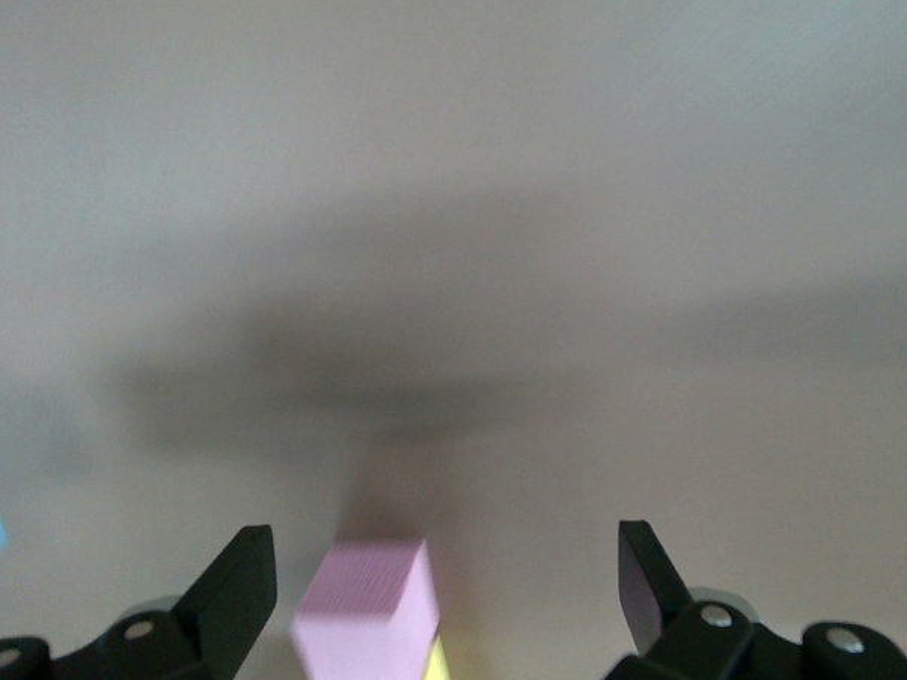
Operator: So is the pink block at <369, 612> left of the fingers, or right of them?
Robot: left
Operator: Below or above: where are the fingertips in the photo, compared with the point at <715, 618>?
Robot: above
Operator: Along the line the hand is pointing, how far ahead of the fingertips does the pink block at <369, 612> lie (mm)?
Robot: approximately 119 millimetres
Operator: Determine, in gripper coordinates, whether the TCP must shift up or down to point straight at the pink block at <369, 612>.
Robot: down
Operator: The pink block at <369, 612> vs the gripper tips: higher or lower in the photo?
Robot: lower
